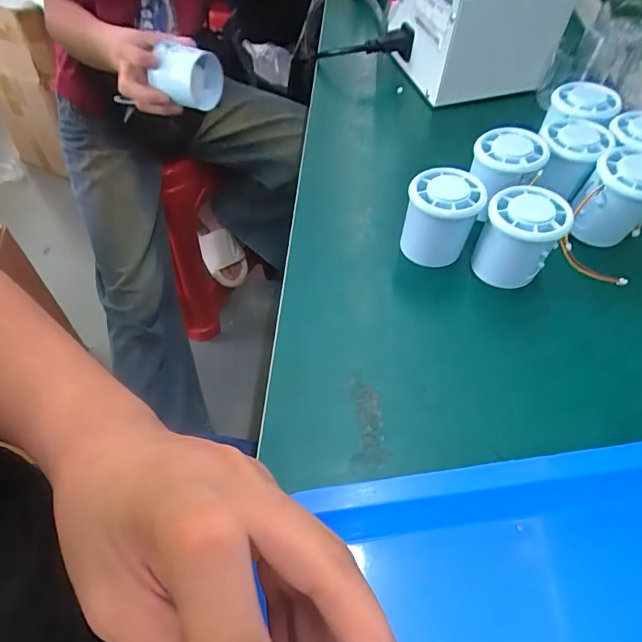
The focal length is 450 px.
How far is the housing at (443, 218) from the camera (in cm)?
37.2
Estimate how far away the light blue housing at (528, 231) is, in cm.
35.3
